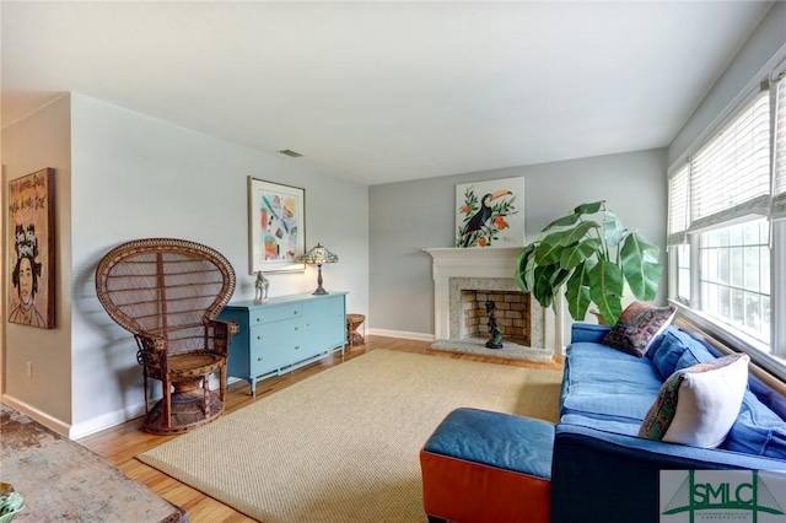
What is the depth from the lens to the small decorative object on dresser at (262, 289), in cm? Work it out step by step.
Opposite edges: (261, 271), (260, 303)
Real span across the view ≈ 33.0 cm
Apparent span = √((261 − 260)² + (303 − 271)²) = 32 px
Focal length ≈ 370 px
Distance = focal length × real span ÷ apparent span = 370 × 33.0 ÷ 32 = 381.6 cm
